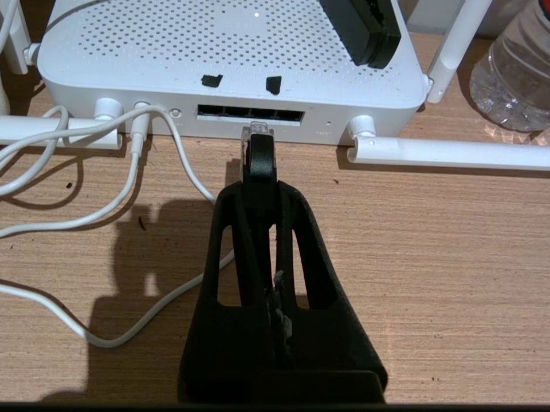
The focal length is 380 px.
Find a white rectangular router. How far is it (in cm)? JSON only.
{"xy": [130, 50], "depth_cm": 18.5}
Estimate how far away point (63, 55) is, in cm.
18.1
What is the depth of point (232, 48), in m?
0.19
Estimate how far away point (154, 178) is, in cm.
19.3
